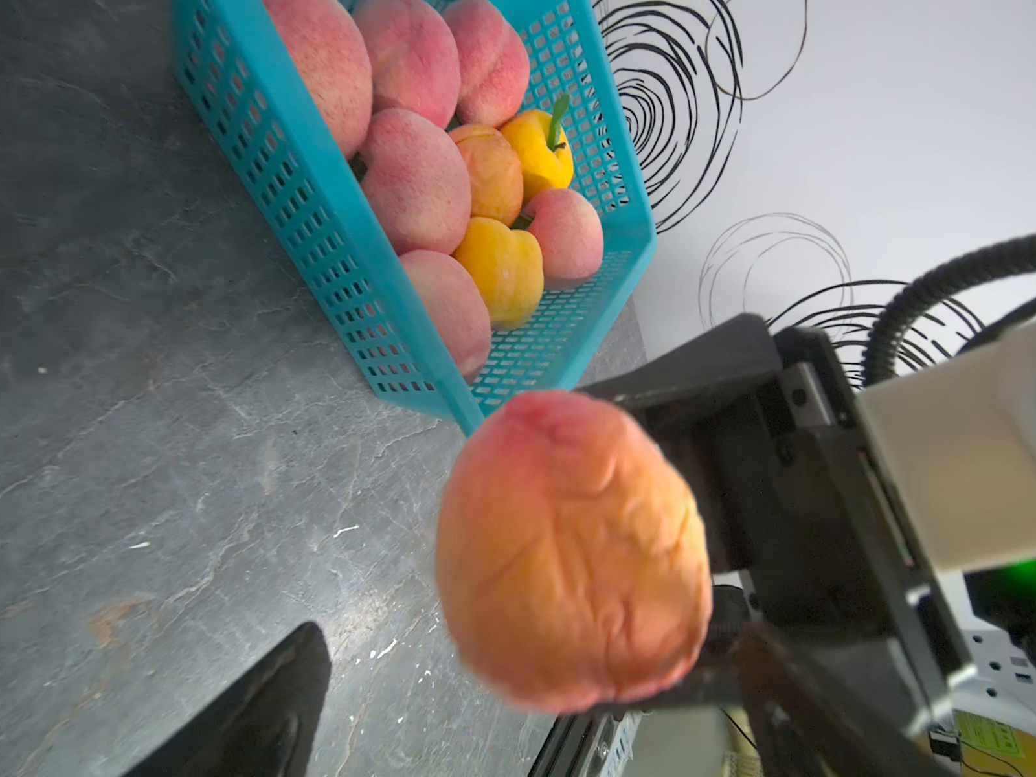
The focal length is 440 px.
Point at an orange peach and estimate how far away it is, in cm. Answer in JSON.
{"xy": [571, 548], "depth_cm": 8.8}
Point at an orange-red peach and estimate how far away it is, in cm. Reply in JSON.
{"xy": [412, 46], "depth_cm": 24.9}
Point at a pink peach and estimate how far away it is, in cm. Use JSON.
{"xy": [416, 182], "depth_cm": 23.3}
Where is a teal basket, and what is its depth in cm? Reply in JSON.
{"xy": [295, 206], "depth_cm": 20.4}
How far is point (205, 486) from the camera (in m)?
0.20
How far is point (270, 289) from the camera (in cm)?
23.3
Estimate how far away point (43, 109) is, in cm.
17.2
